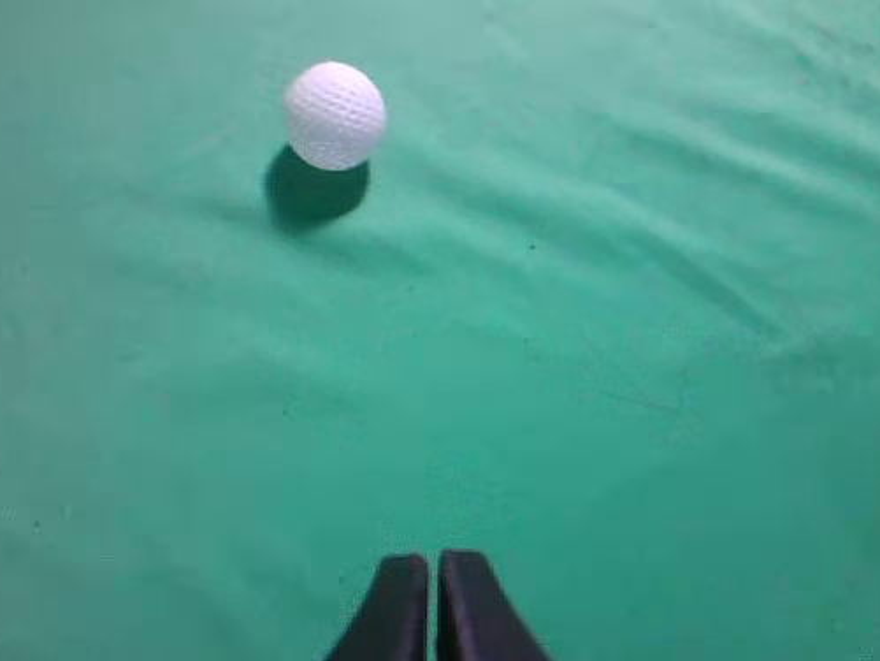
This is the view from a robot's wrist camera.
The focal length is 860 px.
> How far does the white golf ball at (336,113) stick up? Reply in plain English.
I'd say 3.8 cm.
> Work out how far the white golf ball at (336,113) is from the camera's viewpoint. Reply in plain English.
Looks like 32.1 cm.
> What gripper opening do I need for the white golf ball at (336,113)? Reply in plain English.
Looks like 3.7 cm.
